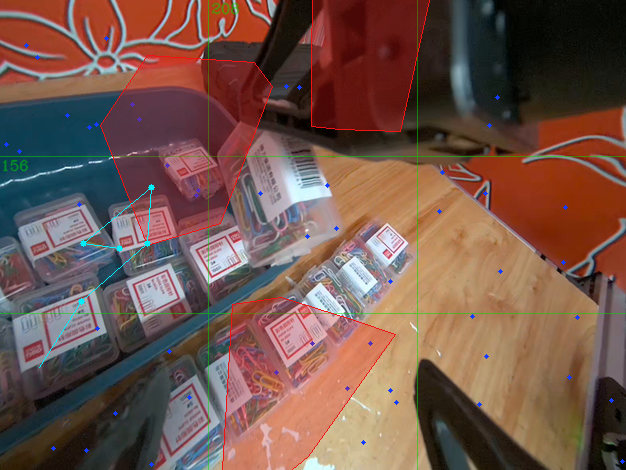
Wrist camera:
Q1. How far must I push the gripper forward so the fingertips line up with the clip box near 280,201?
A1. approximately 7.5 centimeters

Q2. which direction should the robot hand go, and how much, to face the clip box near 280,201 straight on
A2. left: 0.7 centimeters and up: 3.1 centimeters

